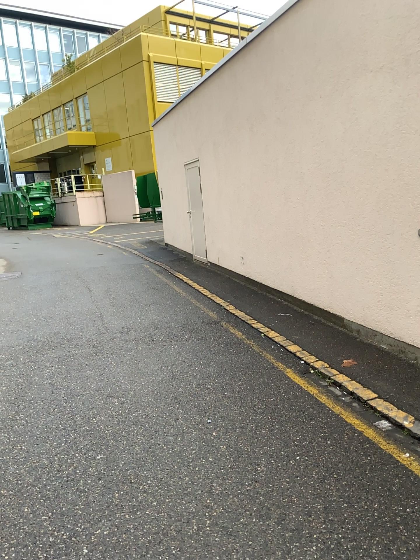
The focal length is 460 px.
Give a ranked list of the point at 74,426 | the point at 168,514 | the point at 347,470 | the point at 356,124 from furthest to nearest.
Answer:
the point at 356,124
the point at 74,426
the point at 347,470
the point at 168,514

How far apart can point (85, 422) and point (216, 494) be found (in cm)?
127

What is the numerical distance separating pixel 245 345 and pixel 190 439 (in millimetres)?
1792

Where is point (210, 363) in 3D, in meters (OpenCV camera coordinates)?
(0.01, 0.84, 4.35)

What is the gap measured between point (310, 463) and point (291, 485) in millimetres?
247

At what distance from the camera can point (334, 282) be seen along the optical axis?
4.97 metres

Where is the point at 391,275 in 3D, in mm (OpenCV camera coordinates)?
(1616, 16, 4109)

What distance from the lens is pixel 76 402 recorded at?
3.67 metres

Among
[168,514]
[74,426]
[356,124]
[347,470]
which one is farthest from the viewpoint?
[356,124]

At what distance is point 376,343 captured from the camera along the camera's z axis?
4426 millimetres

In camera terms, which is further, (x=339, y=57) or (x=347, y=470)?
(x=339, y=57)

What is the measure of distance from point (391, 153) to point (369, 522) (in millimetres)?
2842

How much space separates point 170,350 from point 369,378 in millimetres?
1949

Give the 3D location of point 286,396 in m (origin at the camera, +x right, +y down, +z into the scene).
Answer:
(0.61, 0.96, 3.63)

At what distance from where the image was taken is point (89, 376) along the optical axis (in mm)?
4191

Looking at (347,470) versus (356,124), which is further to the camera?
(356,124)

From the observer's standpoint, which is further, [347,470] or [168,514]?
[347,470]

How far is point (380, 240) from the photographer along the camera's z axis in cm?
417

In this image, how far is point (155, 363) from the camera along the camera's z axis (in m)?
4.41

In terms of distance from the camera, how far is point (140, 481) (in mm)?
2631

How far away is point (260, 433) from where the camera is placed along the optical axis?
3096 millimetres

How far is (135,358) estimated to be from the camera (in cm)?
454

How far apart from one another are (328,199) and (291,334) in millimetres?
1485
